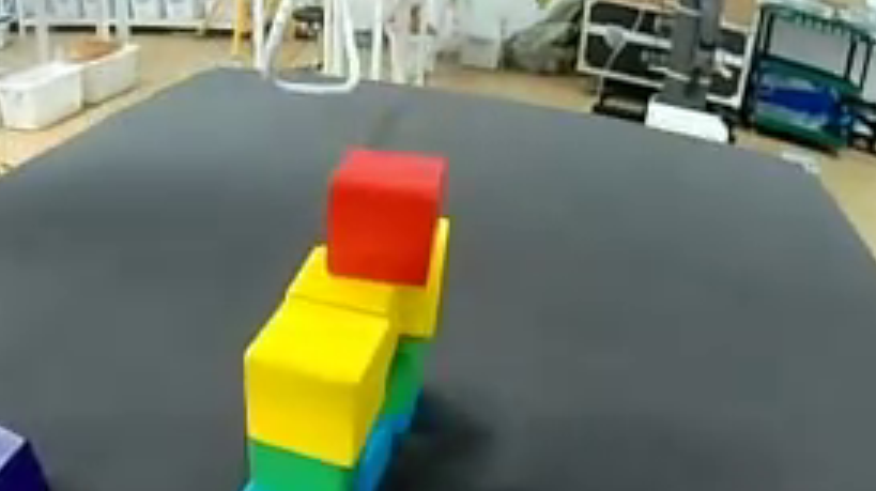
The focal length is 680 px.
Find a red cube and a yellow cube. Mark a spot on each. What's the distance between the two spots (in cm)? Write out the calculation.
Red cube: pixel (383, 210), depth ≈ 18.7 cm
Yellow cube: pixel (319, 354), depth ≈ 16.7 cm
Offset in the image plane ≈ 4.1 cm
Depth offset = 18.7 - 16.7 = 2.0 cm
Total distance = sqrt(offset in the image plane^2 + depth offset^2) = sqrt(4.1^2 + 2.0^2) = 4.6 cm
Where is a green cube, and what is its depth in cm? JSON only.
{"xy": [283, 473], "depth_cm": 19.1}
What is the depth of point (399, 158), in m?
0.201
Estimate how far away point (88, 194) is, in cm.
44.8
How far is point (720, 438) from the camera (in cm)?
27.0
